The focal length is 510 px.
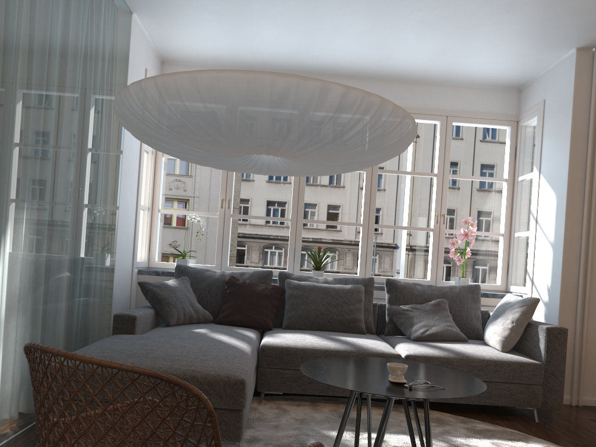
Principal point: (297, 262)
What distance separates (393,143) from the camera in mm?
2317

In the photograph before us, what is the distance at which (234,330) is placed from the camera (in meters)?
3.74

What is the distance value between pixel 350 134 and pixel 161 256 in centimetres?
6225

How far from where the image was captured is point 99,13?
10.8ft

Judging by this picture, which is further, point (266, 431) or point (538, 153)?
point (538, 153)

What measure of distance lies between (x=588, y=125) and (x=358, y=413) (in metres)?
3.19

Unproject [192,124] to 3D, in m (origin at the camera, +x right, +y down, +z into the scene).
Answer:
(-0.43, -0.56, 2.09)

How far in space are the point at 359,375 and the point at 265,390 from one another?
1226 millimetres

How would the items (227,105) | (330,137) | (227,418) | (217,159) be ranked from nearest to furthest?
(227,105), (330,137), (227,418), (217,159)

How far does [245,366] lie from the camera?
265cm

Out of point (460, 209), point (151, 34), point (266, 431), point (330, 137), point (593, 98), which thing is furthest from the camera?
point (460, 209)

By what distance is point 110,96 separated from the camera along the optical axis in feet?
11.8

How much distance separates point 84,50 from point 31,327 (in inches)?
65.8

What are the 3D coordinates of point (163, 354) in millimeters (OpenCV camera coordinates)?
(-702, 479, 2681)

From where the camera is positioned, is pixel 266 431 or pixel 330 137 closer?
pixel 330 137

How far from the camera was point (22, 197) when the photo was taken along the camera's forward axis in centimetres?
250

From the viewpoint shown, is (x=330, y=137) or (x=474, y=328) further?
(x=474, y=328)

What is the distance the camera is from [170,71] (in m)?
4.89

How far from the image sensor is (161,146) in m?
2.49

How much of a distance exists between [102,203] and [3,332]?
54.7 inches

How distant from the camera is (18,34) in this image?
2.36 meters

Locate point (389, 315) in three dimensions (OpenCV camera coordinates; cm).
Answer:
(75, 44, 425)

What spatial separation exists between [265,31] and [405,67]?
53.1 inches
